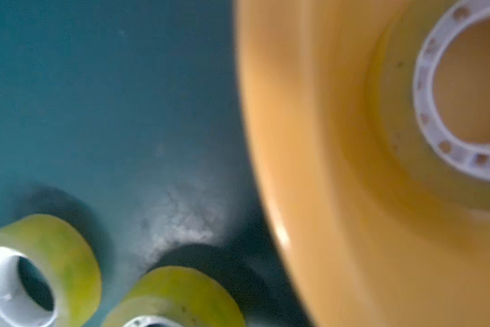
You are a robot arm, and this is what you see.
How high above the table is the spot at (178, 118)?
It's 0 millimeters up.
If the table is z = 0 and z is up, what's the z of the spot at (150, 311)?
It's 18 millimeters up.
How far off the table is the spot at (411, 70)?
It's 16 millimeters up.
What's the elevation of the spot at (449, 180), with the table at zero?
It's 17 millimeters up.
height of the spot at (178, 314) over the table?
It's 17 millimeters up.
